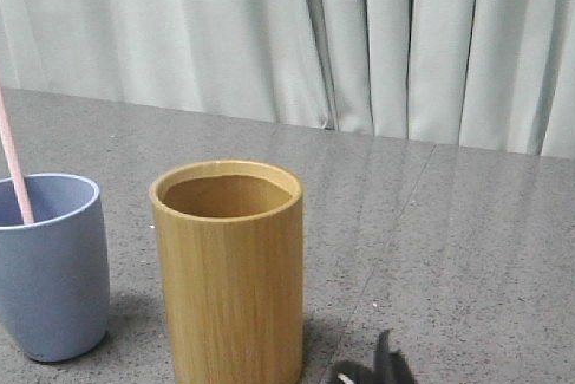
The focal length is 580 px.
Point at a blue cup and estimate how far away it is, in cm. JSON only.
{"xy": [47, 268], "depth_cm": 34.0}
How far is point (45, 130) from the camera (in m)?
0.774
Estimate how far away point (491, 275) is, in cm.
49.7
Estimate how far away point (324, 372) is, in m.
0.382
